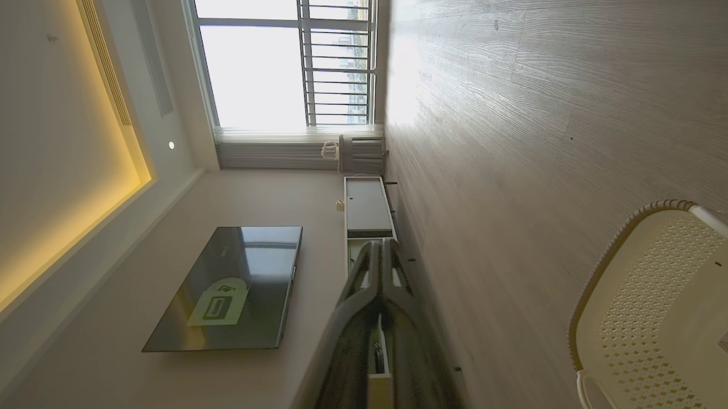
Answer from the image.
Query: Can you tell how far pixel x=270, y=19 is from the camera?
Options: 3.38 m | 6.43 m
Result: 3.38 m
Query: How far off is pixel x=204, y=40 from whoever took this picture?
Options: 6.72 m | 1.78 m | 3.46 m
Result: 3.46 m
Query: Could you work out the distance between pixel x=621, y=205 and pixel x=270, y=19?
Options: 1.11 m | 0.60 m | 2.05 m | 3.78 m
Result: 3.78 m
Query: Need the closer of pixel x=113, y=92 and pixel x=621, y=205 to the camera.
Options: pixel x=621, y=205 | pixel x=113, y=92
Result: pixel x=621, y=205
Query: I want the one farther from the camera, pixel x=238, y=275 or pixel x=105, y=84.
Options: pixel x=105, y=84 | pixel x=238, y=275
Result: pixel x=105, y=84
